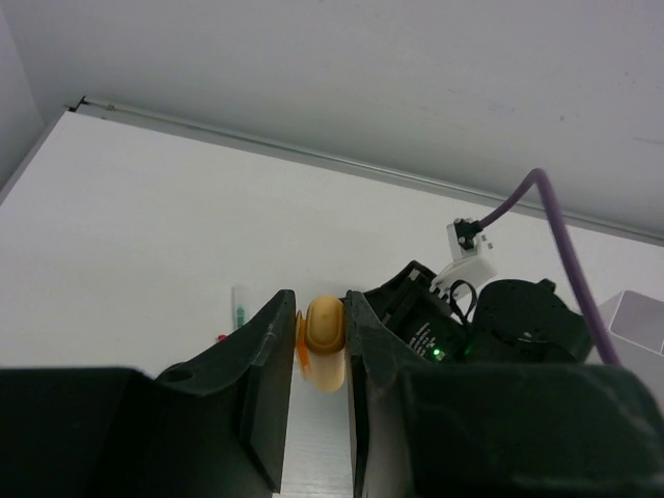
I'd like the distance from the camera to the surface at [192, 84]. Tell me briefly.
The surface at [192, 84] is at a depth of 56.6 centimetres.
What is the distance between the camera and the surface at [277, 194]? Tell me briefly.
From the viewpoint of this photo, the surface at [277, 194] is 53.5 centimetres away.
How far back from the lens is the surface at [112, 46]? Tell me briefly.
In this image, the depth of the surface at [112, 46] is roughly 52.8 centimetres.
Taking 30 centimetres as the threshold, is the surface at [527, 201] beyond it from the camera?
yes
